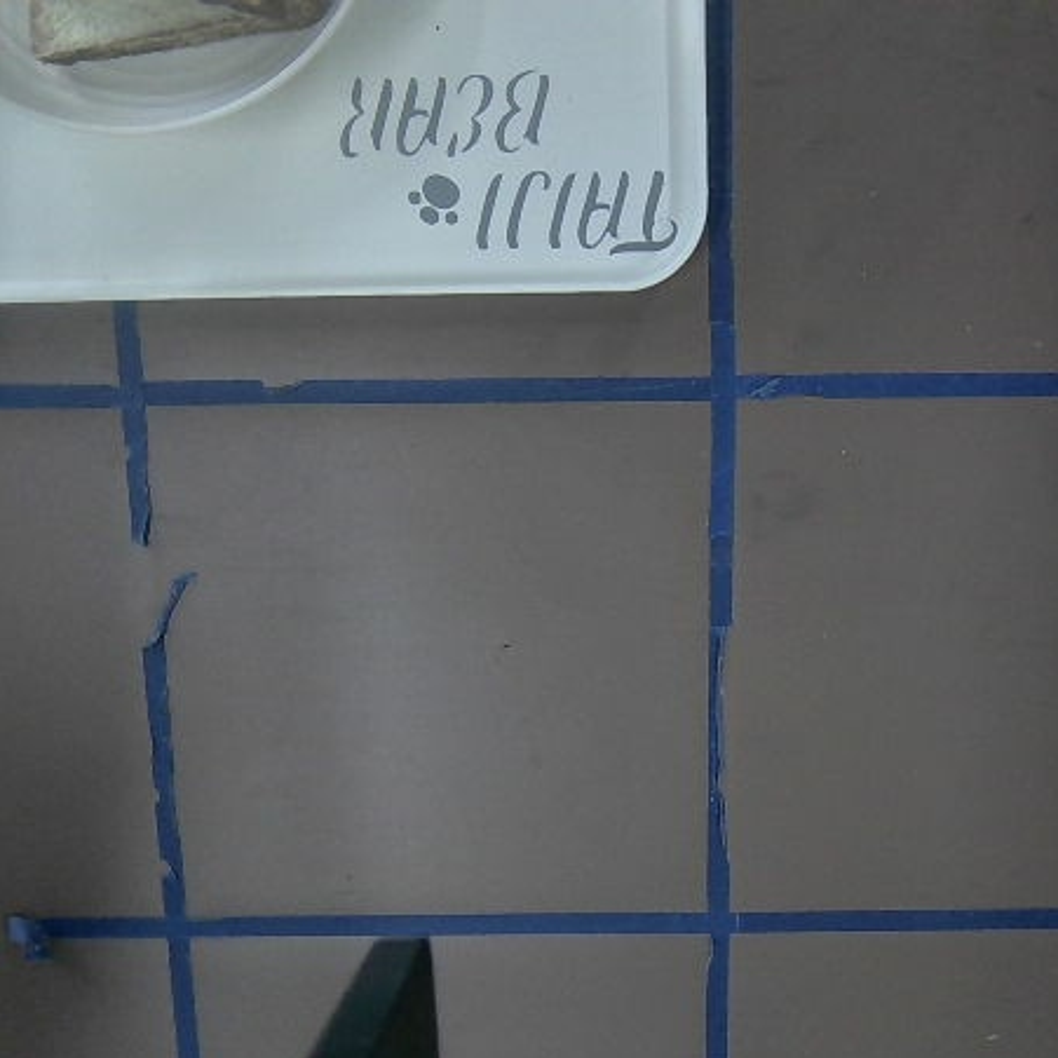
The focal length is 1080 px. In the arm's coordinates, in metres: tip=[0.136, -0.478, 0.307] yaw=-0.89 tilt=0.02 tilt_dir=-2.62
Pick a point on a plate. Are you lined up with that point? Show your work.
Plate: pixel (195, 83)
Where the gripper would land: (710, 619)
Error right in the picture ≈ -0.201 m
Error up in the picture ≈ 0.221 m
Picture right, in the arm's axes = (cos(yaw), sin(yaw)) = (cos(-0.89), sin(-0.89)) = (0.629, -0.777)
Picture up, in the arm's axes = (-sin(yaw), cos(yaw)) = (0.777, 0.629)
Move = error right * picture right + error up * picture up = -0.201 * (0.629, -0.777) + 0.221 * (0.777, 0.629) = (0.045, 0.295) m
Target = tip + move = (0.136, -0.478) + (0.045, 0.295) = (0.181, -0.183) m
Distance to move = sqrt(0.045^2 + 0.295^2) = 0.298 m
Lined up (within 0.02 m)? 0.298 >= 0.02, so no
